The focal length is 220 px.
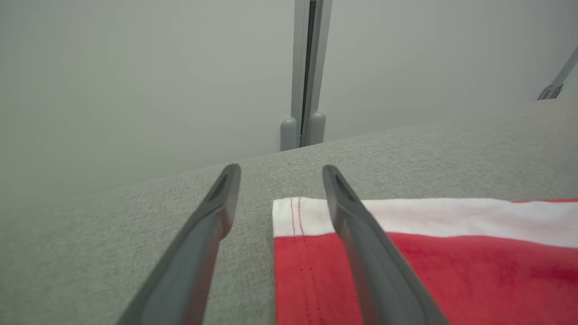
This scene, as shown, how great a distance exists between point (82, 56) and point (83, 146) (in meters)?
0.158

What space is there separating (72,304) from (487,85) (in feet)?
3.036

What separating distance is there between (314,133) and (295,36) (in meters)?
0.220

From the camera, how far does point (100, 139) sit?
1.241ft

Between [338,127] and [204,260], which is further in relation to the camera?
[338,127]

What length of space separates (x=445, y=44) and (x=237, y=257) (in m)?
0.637

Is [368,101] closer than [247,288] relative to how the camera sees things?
No

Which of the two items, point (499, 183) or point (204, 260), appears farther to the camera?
point (499, 183)

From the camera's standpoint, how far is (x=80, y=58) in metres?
0.303

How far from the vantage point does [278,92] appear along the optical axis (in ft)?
1.452

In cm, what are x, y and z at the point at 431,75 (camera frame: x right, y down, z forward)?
(36.2, -20.5, 54.8)

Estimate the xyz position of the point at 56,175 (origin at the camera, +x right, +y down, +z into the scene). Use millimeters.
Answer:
(-426, 35, 387)

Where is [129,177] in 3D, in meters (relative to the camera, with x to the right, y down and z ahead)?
(-0.321, 0.042, 0.440)

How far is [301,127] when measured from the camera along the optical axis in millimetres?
508

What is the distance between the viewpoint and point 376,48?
46.0cm

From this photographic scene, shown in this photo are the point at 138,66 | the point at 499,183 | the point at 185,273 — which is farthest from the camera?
the point at 138,66

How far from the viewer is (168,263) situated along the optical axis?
0.206 ft

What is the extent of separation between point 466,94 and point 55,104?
0.936 m

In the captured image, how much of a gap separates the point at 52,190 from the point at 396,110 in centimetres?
78.1

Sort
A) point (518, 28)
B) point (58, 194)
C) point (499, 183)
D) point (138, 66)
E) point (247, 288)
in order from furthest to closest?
point (518, 28), point (58, 194), point (138, 66), point (499, 183), point (247, 288)

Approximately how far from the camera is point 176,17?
31.7 centimetres

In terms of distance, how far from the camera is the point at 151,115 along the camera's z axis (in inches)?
15.16

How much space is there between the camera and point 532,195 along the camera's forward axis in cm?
16.6
